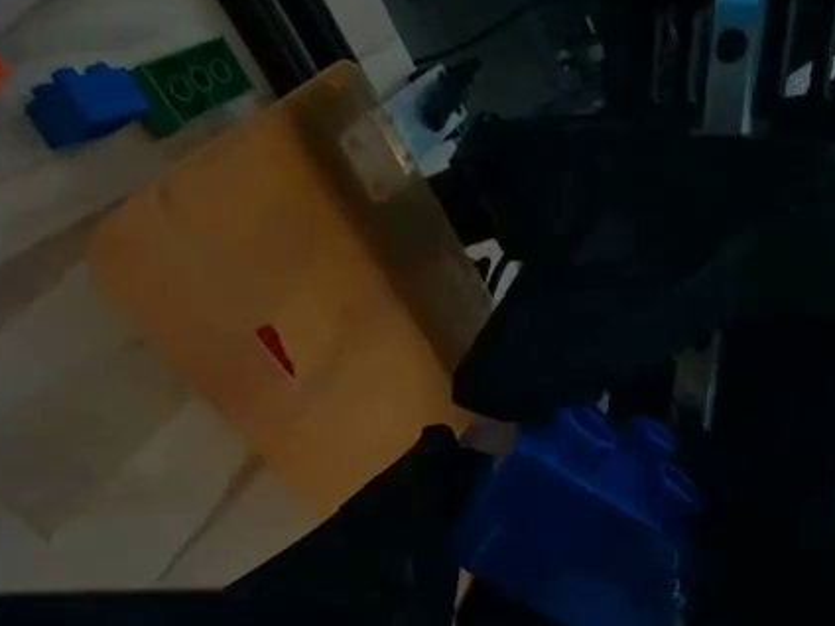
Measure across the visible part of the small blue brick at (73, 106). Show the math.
Actual span ≈ 4.4 cm
Edges: (37, 125), (132, 78)
Span in pixels = √((132 − 37)² + (125 − 78)²) = 106 px
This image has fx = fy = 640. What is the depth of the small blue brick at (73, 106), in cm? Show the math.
Depth = focal length × actual span / span in pixels = 640 × 4.4 / 106 = 26.6 cm
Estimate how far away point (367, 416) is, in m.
0.418
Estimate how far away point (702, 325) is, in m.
0.111
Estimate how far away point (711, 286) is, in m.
0.112
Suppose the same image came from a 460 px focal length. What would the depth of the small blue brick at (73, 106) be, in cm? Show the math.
Depth = focal length × actual span / span in pixels = 460 × 4.4 / 106 = 19.1 cm
